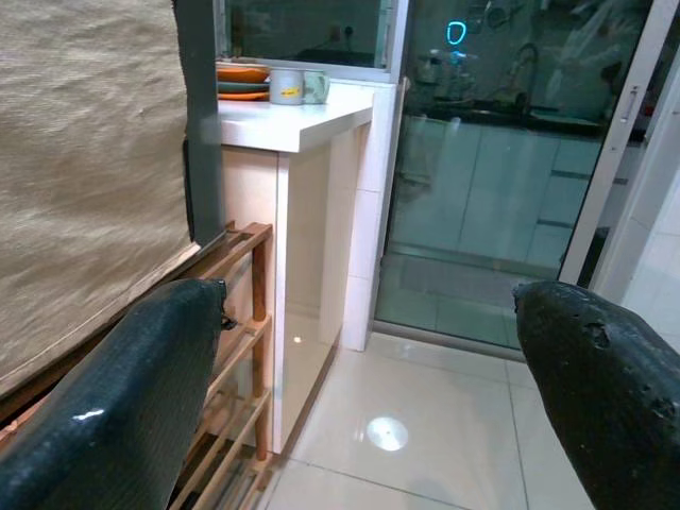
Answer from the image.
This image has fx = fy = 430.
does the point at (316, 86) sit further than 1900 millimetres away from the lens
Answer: no
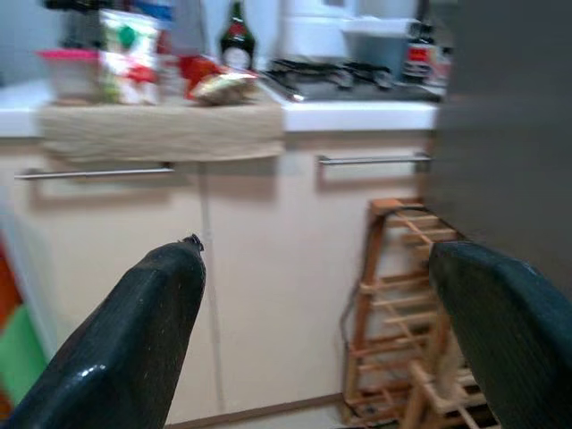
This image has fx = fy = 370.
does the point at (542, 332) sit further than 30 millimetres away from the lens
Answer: yes
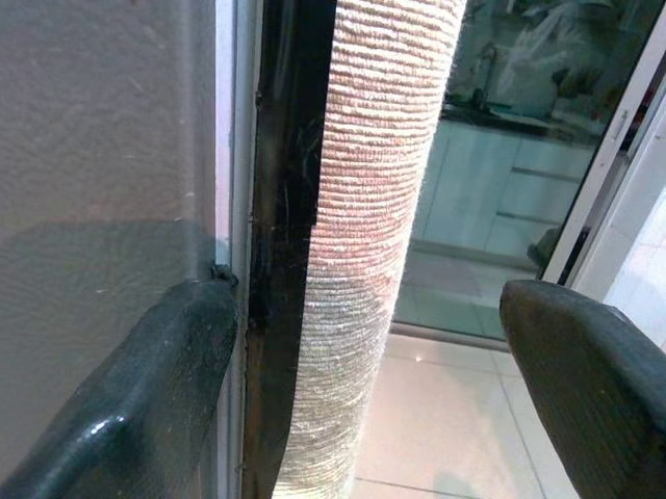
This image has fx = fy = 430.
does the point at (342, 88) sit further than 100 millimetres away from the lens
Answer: no
